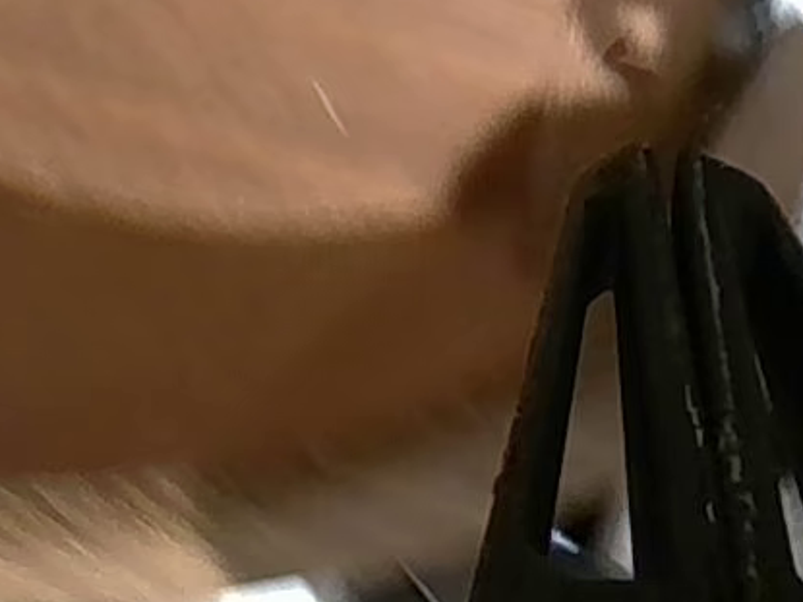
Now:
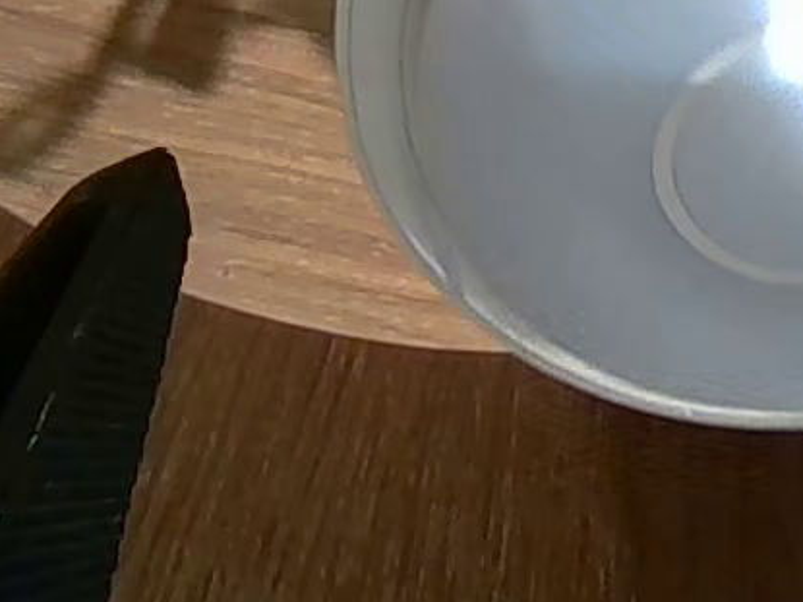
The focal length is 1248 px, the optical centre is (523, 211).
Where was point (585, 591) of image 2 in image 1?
[125, 416]
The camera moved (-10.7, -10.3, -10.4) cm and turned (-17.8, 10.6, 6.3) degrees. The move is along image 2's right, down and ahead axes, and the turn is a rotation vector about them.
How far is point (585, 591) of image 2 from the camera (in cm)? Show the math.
Match in image 1: (125, 416)
Lens distortion: small
Without the rotation = (125, 416) rotated by (17.8, -10.6, -6.3) degrees = (-139, 85)
Parallax in x = -139 - 585 = -724 px
Pixels from centre = -139 - 523 = -662 px
Depth = (focal length * move right - pixels from centre * move ahead) / parallax = (1248 * (-10.7) - (-662) * (-10.4)) / (-724) = (-13353.6 - 6884.8) / (-724) = -20238.4 / (-724) = 28.0 cm
